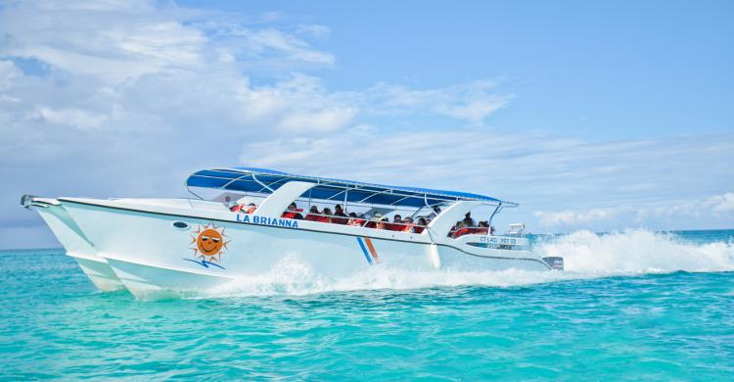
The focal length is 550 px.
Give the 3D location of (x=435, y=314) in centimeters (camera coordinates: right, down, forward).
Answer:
(142, 258, 1143)

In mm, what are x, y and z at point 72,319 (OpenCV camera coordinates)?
(-6612, 2894, 12336)

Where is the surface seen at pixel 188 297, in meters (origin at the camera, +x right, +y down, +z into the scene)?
(-4.39, 2.61, 13.48)

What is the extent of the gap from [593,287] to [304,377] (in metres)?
11.8

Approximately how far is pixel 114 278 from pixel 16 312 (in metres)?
2.78

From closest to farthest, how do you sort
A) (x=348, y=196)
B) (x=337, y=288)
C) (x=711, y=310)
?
1. (x=711, y=310)
2. (x=337, y=288)
3. (x=348, y=196)

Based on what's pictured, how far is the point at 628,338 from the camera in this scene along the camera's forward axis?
9.20 meters

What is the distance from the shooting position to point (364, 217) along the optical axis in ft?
53.2

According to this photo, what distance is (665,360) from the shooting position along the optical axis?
7840mm

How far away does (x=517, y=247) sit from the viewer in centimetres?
1875

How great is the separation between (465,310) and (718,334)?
4.64 metres

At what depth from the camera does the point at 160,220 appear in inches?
497

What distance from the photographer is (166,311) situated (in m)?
12.1

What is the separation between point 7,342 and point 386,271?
28.6ft

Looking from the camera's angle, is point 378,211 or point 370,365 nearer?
point 370,365

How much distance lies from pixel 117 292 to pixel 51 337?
616cm

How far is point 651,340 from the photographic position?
29.7 ft

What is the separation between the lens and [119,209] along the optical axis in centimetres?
1245

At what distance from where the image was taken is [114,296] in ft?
51.2

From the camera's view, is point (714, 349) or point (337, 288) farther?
point (337, 288)

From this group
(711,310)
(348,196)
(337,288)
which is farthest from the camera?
(348,196)

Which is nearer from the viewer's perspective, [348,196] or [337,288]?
[337,288]

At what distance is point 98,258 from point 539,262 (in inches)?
562
